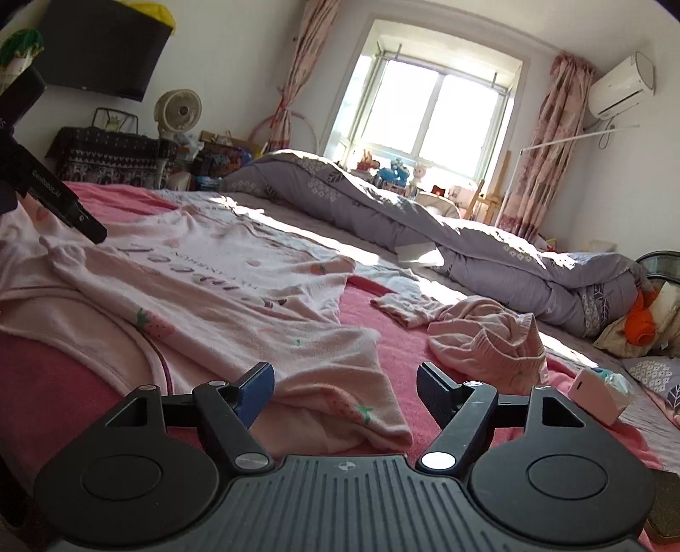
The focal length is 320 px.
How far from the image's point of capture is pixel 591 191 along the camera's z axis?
1.813 meters

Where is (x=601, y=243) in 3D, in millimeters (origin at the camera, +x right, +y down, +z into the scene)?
(1655, -321, 1560)

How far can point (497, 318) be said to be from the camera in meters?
0.428

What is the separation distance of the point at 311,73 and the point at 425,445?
300.5cm

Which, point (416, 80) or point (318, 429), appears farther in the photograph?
point (416, 80)

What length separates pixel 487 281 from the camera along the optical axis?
961 mm

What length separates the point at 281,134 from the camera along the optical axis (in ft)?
8.190

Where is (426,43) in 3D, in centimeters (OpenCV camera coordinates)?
(78.1, -245.6, 235.4)

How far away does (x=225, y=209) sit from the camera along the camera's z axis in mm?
831

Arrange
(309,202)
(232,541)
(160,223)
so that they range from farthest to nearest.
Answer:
(309,202)
(160,223)
(232,541)

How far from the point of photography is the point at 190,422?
8.3 centimetres

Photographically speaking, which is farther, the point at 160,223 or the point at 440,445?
the point at 160,223

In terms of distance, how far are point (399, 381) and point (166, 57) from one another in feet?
7.231

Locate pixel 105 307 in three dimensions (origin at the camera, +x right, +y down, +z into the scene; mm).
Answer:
(-181, 11, 188)

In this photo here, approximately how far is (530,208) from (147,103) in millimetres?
2688

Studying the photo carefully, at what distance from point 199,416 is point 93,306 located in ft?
0.623

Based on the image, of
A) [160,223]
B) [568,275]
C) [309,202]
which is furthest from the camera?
[309,202]

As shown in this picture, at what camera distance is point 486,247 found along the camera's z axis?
1007 mm

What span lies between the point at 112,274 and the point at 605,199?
2.514 m

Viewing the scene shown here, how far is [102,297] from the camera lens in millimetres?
188

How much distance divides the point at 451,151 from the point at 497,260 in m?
2.398

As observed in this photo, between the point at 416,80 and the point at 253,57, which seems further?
the point at 416,80

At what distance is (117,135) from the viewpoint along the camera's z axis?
3.778ft
